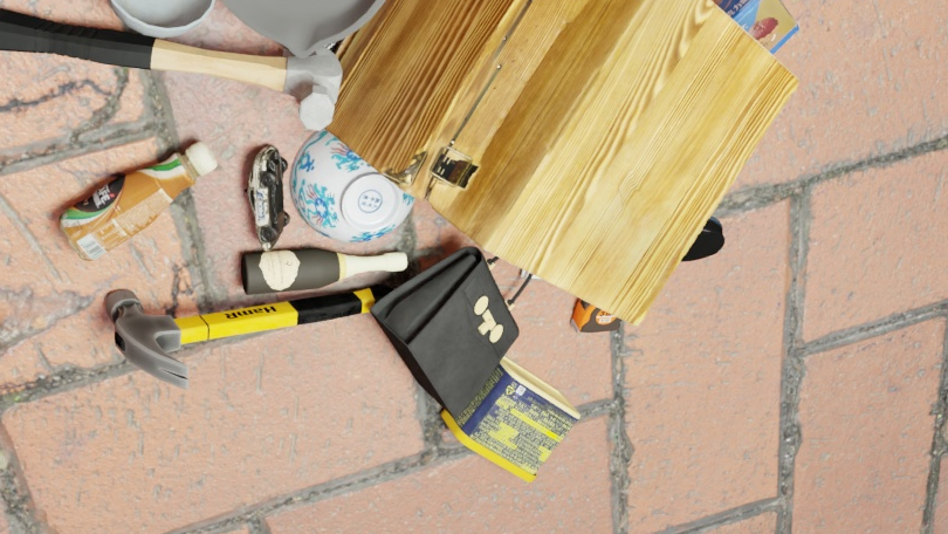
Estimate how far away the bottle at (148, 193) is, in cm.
109.2
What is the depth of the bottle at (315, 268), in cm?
118.7
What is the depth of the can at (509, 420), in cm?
131.8
